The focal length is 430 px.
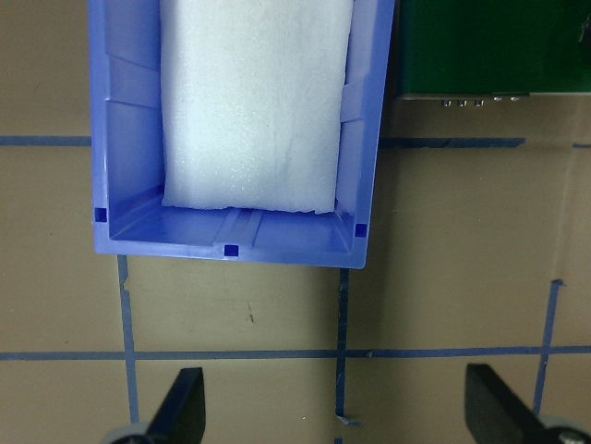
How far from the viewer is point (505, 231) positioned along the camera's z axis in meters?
0.465

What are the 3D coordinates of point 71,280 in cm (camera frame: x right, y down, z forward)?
(-24.3, 6.1, 45.9)

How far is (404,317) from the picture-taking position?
1.587 feet

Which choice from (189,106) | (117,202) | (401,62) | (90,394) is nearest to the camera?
(117,202)

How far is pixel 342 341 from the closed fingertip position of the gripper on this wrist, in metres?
0.338

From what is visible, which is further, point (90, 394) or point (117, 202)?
point (90, 394)

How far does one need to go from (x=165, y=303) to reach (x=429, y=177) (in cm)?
31.4

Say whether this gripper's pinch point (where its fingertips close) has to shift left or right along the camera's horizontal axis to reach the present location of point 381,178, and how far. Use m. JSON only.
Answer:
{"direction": "right", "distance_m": 0.075}

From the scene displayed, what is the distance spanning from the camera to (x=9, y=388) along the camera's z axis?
485 millimetres

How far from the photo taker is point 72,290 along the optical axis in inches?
18.17

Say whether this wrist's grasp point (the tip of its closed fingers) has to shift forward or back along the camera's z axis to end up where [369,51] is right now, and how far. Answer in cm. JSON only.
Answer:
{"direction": "forward", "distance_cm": 13.9}

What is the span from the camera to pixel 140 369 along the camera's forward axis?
1.593ft

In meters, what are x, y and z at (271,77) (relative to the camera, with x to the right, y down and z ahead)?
(-0.024, -0.131, 0.383)

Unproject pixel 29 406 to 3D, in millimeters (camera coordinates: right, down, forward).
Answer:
(-310, 210, 491)

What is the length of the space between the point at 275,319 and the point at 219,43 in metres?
0.287

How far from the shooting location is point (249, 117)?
390 mm

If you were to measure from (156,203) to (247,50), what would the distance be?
0.161 metres

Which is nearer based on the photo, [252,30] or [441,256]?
[252,30]

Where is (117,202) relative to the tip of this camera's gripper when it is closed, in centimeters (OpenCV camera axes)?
(-14.8, -7.4, 16.2)

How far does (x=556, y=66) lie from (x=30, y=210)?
51.5 cm

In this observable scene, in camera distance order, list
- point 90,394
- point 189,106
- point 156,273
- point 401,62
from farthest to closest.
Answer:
point 90,394
point 156,273
point 189,106
point 401,62

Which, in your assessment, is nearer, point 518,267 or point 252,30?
point 252,30

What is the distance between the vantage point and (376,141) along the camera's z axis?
0.304m

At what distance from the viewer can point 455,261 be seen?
1.545 feet

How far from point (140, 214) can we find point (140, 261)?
109 mm

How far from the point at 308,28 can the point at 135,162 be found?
0.617 ft

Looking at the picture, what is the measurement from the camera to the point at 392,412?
511 millimetres
